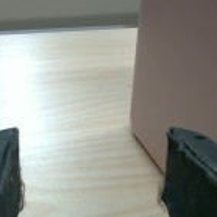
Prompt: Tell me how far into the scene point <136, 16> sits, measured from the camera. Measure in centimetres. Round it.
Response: 171

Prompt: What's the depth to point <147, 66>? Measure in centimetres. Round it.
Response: 24

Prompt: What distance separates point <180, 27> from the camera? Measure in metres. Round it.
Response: 0.19

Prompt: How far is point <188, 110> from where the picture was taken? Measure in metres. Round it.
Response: 0.19

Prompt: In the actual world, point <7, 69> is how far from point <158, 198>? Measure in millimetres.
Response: 240

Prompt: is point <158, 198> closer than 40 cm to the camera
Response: yes

